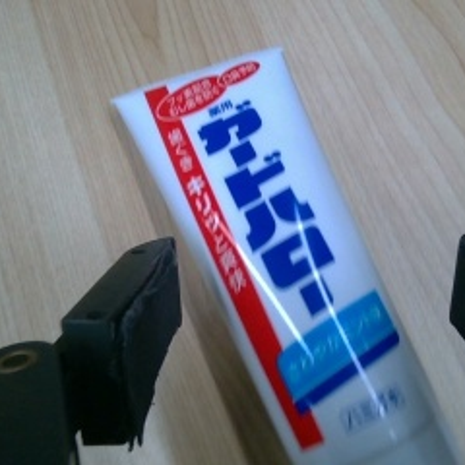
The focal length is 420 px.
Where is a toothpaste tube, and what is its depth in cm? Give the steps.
Pixel: (216, 121)
Edge pixels: (225, 306), (362, 246)
Size in pixels = sqrt((362 - 225)**2 + (306 - 246)**2) = 150 px
True size ~ 3.7 cm
Distance = focal length * true size / size in pixels = 420 * 3.7 / 150 = 10.4 cm
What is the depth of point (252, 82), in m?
0.116
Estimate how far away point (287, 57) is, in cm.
16.0
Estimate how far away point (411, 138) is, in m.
0.155
